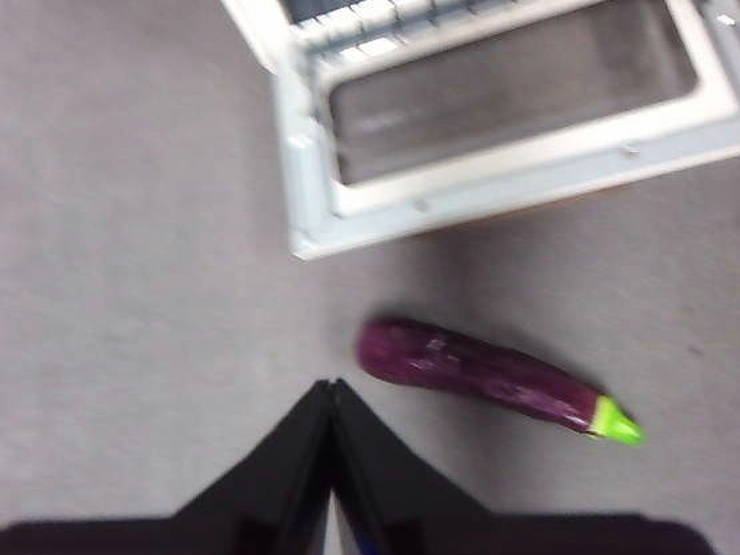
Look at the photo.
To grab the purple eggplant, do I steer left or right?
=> right
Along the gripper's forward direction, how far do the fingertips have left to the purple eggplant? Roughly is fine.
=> 21cm
